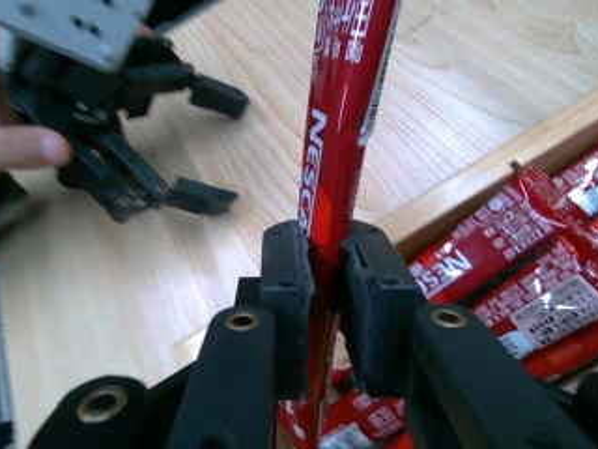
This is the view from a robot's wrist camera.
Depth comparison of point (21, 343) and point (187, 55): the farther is point (187, 55).
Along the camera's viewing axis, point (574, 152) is 17.3cm out.
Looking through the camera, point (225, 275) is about 24.7cm away.
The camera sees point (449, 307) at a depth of 7.5cm.
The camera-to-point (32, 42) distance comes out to 18.3cm.
